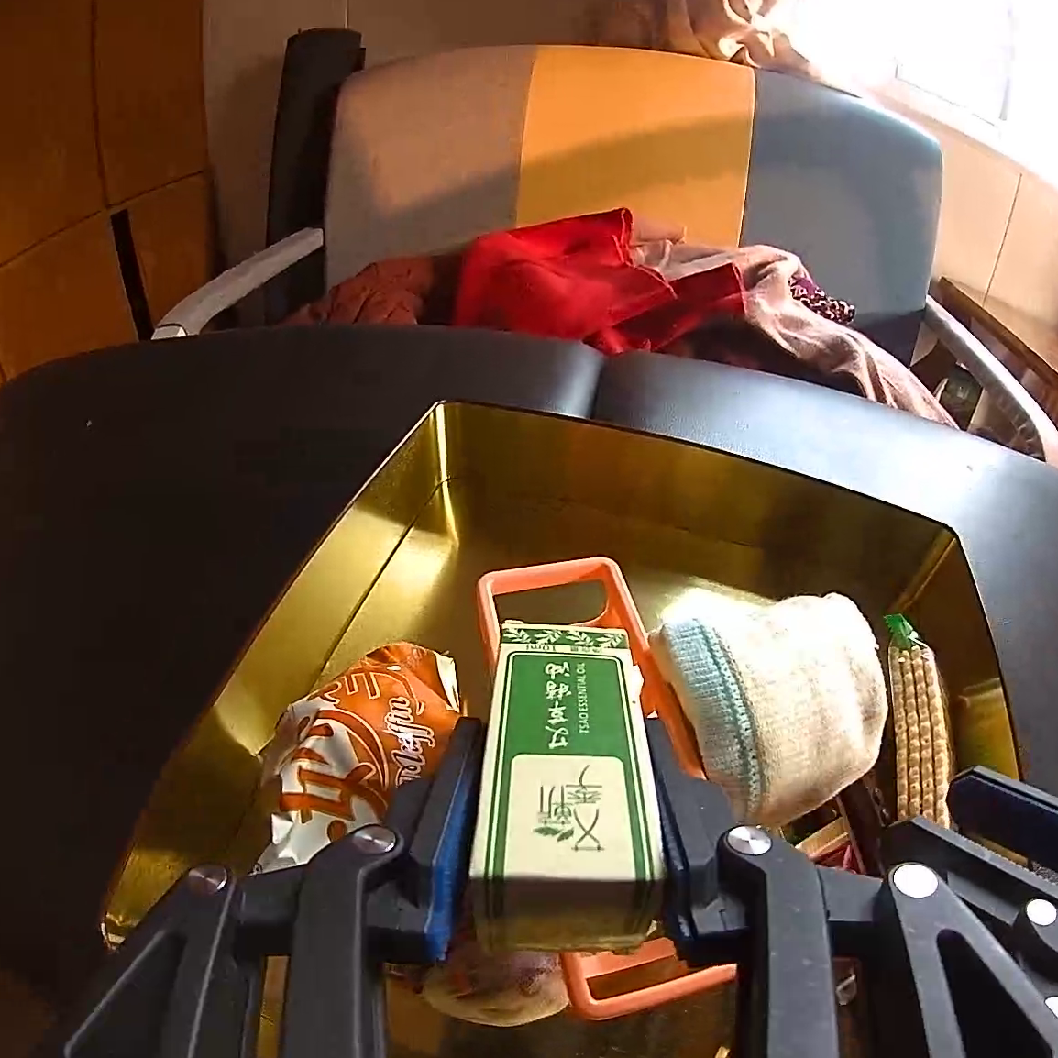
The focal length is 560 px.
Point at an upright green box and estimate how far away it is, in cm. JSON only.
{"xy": [561, 770], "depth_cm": 9.2}
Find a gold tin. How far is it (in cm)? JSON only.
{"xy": [662, 457], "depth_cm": 25.8}
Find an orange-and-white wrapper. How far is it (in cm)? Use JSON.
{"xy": [352, 751], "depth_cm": 12.5}
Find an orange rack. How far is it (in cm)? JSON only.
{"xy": [545, 576], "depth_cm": 17.8}
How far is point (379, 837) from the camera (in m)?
0.077
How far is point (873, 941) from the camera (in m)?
0.061
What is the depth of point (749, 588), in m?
0.263
